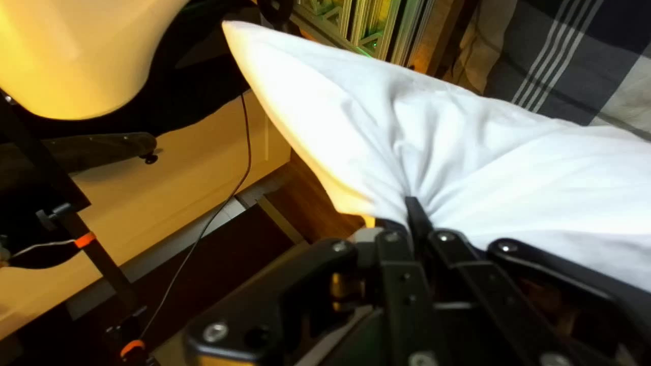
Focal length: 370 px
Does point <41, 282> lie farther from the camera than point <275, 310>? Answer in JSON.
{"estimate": true}
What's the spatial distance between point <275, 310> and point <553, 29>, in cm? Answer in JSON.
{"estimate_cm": 51.2}
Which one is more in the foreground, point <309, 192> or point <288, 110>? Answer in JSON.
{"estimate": "point <288, 110>"}
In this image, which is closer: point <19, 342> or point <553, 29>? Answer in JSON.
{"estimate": "point <553, 29>"}
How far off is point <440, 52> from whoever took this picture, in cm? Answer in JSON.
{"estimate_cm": 48.4}
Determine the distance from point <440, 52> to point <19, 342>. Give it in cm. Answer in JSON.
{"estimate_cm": 461.9}
